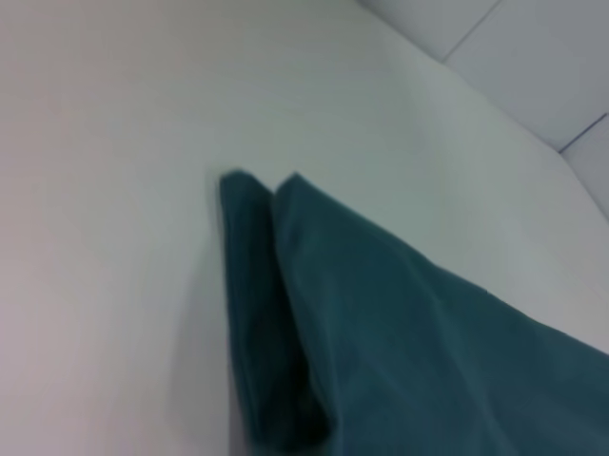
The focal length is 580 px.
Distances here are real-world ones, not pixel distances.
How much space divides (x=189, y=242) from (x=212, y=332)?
0.056m

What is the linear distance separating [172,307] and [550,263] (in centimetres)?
56.0

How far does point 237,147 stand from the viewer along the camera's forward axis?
41.0cm

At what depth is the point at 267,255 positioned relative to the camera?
1.133 ft

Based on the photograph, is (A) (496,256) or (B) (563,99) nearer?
(A) (496,256)

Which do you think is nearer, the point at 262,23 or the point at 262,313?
the point at 262,313

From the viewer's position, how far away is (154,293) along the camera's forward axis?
274 mm

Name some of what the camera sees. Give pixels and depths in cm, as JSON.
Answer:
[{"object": "blue shirt", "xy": [400, 342], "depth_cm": 36.8}]

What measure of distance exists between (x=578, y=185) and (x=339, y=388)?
1.018 m

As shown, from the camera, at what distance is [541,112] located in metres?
1.170

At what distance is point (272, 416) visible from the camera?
0.269 metres

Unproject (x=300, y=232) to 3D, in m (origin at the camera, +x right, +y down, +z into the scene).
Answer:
(0.001, 0.000, 0.376)

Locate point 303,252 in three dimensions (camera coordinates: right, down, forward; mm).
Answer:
(3, 13, 363)

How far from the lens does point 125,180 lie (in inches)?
12.26

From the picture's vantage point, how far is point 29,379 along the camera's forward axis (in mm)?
210

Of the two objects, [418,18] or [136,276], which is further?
[418,18]

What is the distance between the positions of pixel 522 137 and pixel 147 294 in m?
0.995

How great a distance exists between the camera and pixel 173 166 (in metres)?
0.347
